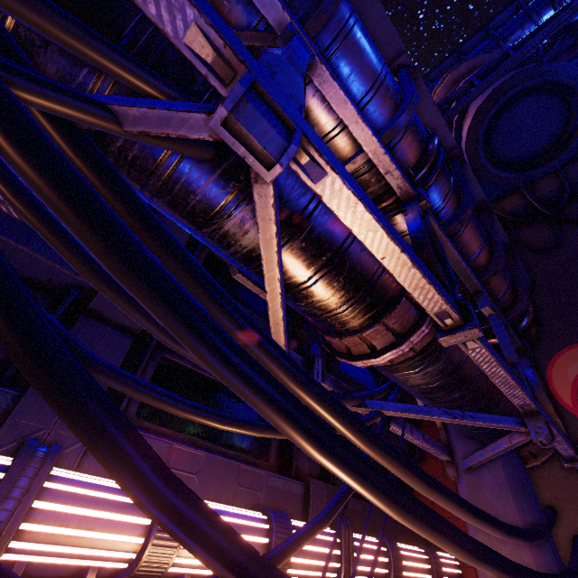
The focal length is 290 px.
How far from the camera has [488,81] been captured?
4.96 metres

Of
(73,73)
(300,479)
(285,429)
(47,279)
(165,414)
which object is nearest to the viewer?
(285,429)

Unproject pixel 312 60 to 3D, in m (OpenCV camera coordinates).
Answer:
(0.23, -2.23, 2.83)

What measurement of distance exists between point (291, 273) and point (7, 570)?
7.14ft

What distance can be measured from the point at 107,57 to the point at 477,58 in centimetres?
1374

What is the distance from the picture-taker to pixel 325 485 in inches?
236

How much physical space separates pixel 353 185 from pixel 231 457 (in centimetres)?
550

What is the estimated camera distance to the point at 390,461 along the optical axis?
233cm

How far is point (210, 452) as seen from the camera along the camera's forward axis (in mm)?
4762

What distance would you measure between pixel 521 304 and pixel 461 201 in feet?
9.99

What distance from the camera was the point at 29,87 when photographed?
1.18 metres

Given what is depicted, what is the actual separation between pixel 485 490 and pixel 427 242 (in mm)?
5004

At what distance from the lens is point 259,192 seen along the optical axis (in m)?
1.67

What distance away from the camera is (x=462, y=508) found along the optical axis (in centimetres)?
284

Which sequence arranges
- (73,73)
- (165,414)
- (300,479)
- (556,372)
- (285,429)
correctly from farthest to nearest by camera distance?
(556,372), (300,479), (165,414), (73,73), (285,429)

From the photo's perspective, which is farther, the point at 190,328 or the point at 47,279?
the point at 47,279

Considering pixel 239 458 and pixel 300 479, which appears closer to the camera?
pixel 239 458

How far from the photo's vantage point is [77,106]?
1.32 metres

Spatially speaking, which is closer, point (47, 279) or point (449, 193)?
point (47, 279)

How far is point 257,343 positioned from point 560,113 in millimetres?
9370

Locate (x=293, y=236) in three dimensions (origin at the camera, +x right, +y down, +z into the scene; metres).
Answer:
(0.04, -0.44, 2.38)

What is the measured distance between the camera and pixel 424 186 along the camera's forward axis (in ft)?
14.6

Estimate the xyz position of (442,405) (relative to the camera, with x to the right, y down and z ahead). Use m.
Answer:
(2.33, 1.77, 4.37)
